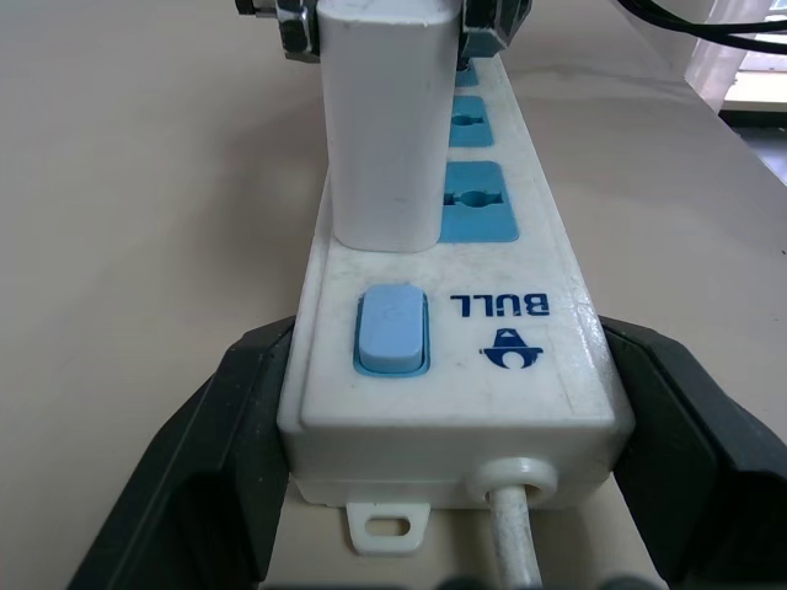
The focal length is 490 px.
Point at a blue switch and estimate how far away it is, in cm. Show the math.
Location: (391, 325)
Edges: (358, 330), (424, 330)
Size in the image = 424 - 358 = 66 px
Physical size ≈ 1.1 cm
Depth = focal length * physical size / size in the image = 490 * 1.1 / 66 = 8.2 cm
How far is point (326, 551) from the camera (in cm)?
9.0
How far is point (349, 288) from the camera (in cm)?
9.4
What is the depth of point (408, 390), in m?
0.078
